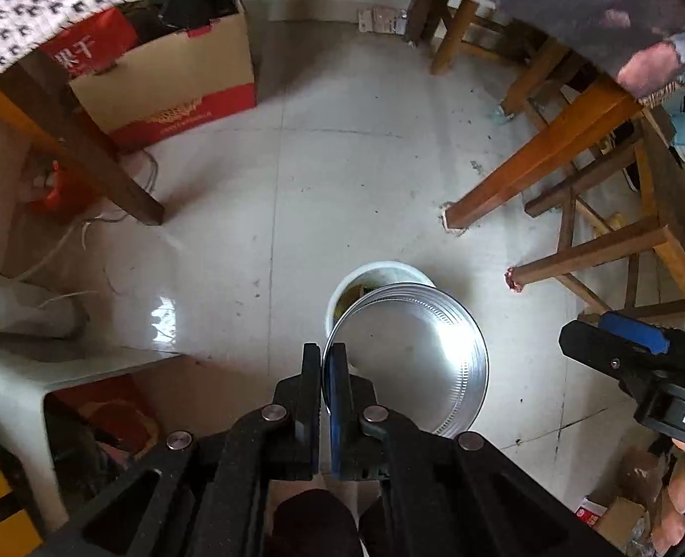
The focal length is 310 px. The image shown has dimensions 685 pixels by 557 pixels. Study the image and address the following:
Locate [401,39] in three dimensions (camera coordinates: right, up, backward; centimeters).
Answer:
(20.5, 77.9, -76.5)

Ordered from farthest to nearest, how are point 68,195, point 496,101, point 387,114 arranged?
point 496,101 > point 387,114 > point 68,195

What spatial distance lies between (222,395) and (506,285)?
0.666 m

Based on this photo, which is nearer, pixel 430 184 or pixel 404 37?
pixel 430 184

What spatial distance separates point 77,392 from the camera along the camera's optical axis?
283 millimetres

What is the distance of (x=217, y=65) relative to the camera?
1.534 ft

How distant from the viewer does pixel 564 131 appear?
0.908ft

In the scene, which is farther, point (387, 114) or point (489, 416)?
point (387, 114)

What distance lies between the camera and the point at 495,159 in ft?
2.340

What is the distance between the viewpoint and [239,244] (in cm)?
59.2

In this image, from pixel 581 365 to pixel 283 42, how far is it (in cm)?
128.6

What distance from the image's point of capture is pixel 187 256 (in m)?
0.574

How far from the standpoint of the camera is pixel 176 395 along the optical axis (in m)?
0.524

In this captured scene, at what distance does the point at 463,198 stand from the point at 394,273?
0.248m

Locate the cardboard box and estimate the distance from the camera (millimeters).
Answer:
(167, 79), 441 millimeters

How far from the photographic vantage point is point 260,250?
59.5 centimetres

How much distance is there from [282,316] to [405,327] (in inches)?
18.19

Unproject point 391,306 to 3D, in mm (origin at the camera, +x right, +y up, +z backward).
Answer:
(23, -13, -143)
